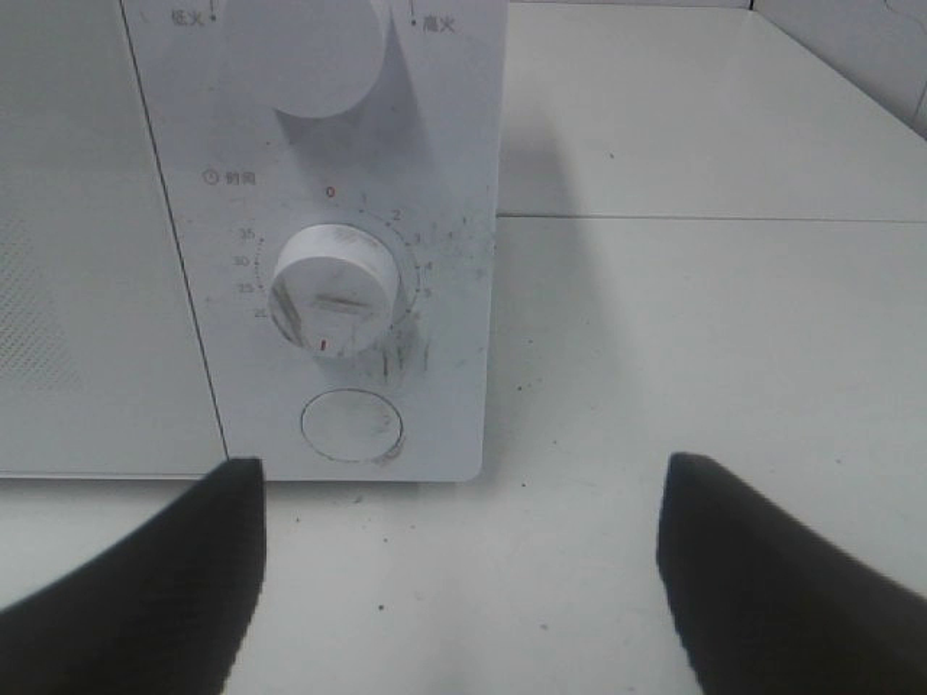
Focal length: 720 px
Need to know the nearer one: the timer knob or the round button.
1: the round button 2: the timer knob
2: the timer knob
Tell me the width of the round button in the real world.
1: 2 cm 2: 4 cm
2: 4 cm
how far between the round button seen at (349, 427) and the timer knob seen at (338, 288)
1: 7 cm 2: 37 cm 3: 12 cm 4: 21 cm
1: 7 cm
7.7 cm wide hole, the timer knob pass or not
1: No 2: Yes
2: Yes
